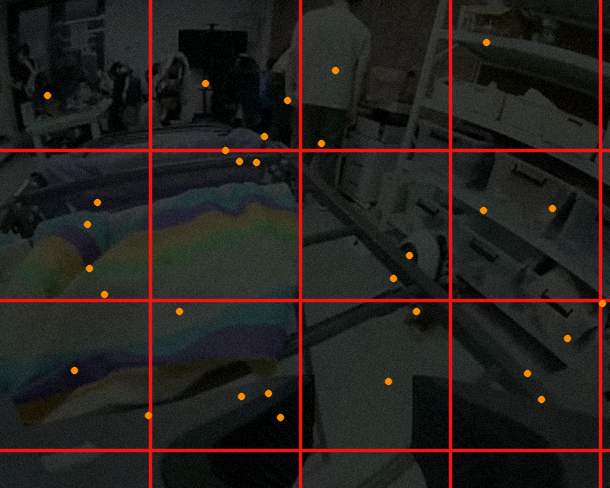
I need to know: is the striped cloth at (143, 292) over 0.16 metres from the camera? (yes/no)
yes

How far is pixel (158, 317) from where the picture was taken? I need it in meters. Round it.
0.19 metres

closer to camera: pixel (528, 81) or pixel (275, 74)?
pixel (528, 81)

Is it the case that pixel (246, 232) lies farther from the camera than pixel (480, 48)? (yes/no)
no

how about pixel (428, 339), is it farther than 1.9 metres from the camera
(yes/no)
no

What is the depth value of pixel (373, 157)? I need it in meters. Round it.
2.03 metres

